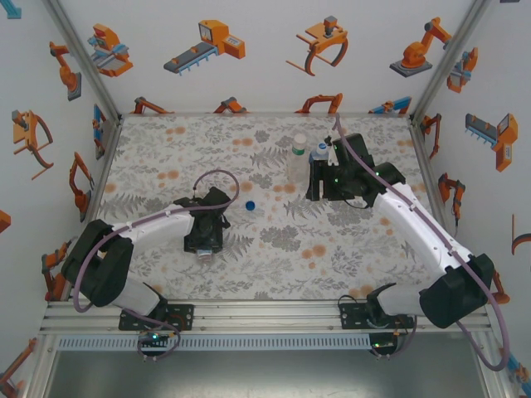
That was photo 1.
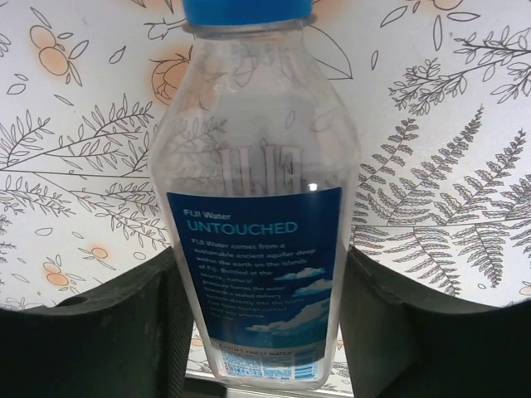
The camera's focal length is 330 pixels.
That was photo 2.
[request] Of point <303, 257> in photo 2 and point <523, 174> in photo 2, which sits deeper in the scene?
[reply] Point <523, 174> in photo 2.
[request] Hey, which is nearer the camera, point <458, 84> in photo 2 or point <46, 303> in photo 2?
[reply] Point <458, 84> in photo 2.
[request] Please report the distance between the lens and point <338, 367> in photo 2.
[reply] 21.6 cm.
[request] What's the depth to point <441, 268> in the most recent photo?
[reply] 15.4 cm.
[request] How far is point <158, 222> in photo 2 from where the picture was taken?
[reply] 15.6 cm.
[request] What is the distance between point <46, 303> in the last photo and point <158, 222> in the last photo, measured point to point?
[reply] 11.7 cm.
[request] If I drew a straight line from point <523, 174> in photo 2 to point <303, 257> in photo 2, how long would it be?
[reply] 10.1 cm.
